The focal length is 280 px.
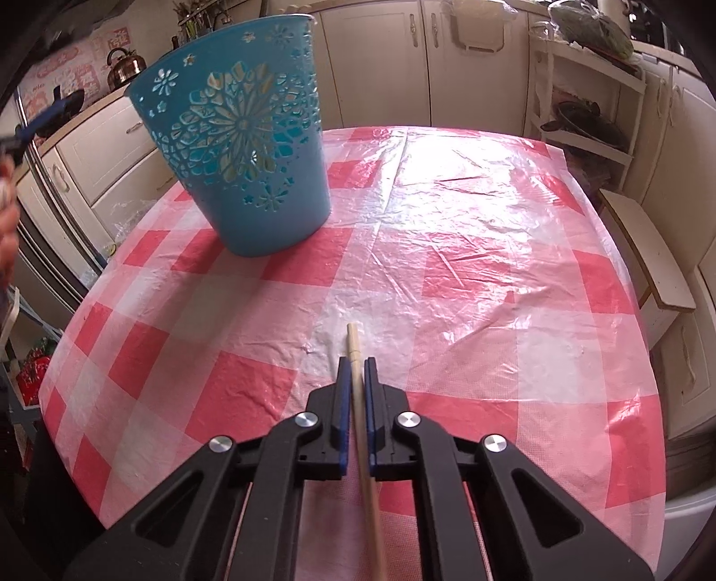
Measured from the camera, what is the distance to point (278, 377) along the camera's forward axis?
0.137 m

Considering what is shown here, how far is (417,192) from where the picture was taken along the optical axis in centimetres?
21.9

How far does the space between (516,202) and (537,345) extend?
0.135 metres

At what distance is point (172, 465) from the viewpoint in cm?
10.7

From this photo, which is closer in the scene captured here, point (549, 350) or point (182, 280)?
point (549, 350)

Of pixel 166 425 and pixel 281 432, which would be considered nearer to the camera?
pixel 281 432

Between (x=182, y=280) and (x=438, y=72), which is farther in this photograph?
(x=438, y=72)

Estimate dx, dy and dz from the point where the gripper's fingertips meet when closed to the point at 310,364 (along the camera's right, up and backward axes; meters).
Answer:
(-0.026, 0.002, -0.010)

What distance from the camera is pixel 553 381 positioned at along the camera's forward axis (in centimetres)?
10.7

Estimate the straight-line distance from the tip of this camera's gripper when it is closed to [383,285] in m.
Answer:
0.059

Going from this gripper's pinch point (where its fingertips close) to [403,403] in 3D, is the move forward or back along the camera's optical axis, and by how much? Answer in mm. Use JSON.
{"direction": "back", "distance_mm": 39}

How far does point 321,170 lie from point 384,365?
142 millimetres

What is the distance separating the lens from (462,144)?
0.869 feet

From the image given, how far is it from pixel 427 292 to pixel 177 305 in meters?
0.184

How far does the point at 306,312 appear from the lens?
0.161 metres

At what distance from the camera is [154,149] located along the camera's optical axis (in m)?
0.861

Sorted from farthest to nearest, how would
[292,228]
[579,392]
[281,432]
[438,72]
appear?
[438,72], [292,228], [579,392], [281,432]

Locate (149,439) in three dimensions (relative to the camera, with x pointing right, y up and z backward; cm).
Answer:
(-13.0, -8.7, -11.7)

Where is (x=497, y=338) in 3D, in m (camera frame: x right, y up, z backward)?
(0.073, -0.020, -0.130)

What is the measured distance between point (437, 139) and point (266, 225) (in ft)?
0.773

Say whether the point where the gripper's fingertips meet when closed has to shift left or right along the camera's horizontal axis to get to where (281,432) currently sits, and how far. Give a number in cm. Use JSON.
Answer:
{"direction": "left", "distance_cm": 2.3}

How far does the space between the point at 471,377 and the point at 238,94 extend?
18.6 centimetres

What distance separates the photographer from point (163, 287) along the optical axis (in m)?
0.200

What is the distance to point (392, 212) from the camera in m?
0.207

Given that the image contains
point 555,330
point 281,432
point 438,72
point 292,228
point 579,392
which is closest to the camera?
point 281,432

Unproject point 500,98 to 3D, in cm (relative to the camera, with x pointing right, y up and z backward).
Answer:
(51.8, 73.1, -69.9)

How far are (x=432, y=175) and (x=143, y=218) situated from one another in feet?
1.215
